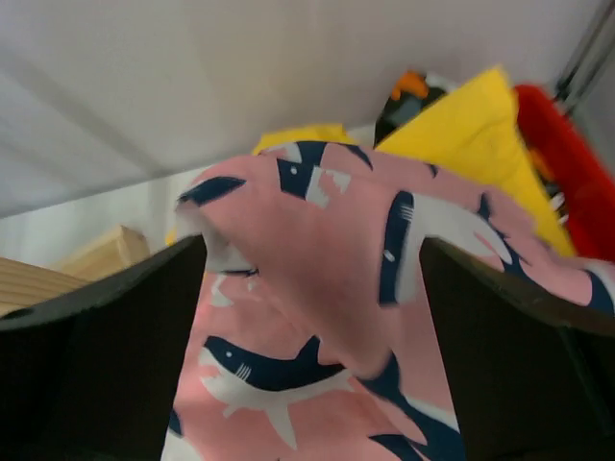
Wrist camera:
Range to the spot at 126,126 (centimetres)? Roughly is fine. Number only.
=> 46
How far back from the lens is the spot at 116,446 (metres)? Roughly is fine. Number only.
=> 0.08
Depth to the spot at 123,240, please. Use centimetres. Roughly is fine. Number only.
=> 49
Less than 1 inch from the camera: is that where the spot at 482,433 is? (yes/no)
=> no
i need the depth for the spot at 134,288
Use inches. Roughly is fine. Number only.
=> 4
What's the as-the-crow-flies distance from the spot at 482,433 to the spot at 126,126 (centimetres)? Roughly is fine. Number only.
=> 48
